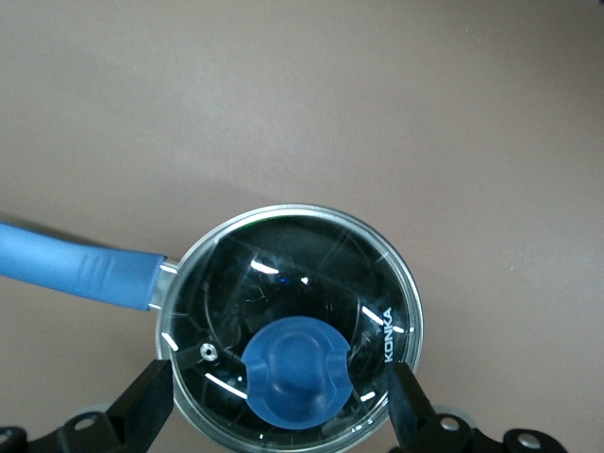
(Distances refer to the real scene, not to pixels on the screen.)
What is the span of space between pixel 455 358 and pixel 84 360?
1.091 ft

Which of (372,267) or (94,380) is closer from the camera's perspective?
(372,267)

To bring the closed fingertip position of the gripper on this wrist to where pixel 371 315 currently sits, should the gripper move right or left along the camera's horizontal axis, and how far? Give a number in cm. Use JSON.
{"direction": "right", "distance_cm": 5.4}

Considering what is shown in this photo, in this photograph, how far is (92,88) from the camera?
29.5 cm

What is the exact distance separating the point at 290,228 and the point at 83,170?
0.19 metres

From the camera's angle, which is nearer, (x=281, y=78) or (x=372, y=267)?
(x=372, y=267)

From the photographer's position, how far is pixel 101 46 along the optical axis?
0.29 metres

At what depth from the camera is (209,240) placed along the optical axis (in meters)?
0.22

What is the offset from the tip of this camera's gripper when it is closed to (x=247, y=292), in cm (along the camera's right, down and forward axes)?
(-2.7, -2.3, 7.2)

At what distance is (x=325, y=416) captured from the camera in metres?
0.19

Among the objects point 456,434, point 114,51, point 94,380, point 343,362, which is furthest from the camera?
point 94,380

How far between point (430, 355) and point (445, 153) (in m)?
0.19

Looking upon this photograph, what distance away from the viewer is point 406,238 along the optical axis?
328 mm

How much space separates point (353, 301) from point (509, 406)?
235 mm

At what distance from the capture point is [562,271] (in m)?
0.34

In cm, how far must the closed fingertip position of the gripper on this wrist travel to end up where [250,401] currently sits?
3.8

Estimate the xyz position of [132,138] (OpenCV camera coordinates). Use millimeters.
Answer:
(-142, -76, 301)

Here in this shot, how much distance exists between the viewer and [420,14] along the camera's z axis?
1.024ft

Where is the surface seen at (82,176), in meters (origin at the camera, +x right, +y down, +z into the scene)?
(-0.184, -0.044, 0.300)

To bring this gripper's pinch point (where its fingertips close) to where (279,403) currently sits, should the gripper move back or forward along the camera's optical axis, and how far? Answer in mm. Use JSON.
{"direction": "forward", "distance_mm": 25}

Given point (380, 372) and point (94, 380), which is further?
point (94, 380)

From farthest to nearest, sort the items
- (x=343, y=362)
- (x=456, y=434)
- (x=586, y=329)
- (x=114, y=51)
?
(x=586, y=329) → (x=114, y=51) → (x=343, y=362) → (x=456, y=434)

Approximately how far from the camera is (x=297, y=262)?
0.24 meters

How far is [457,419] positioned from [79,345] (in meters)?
0.32

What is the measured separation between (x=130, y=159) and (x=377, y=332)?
9.40 inches

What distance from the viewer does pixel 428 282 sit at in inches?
13.11

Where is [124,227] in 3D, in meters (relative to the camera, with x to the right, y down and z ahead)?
(-0.152, -0.002, 0.306)
